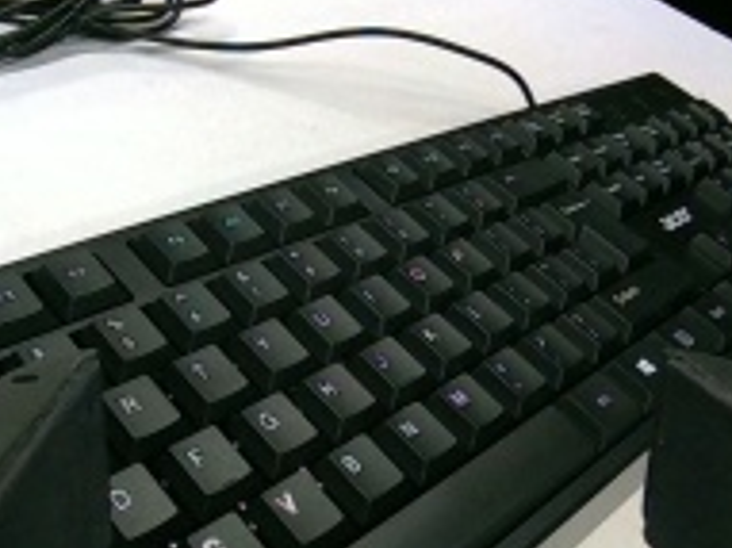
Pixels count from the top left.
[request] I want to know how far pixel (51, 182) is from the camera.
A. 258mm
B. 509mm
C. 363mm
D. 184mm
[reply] A
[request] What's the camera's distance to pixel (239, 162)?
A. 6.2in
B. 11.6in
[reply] B
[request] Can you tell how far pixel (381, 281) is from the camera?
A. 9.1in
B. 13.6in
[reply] A
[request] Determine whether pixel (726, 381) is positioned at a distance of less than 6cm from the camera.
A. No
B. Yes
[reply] A
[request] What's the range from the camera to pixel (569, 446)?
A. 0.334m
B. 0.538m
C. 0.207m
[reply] C
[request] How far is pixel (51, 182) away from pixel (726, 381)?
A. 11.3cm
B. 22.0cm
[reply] B
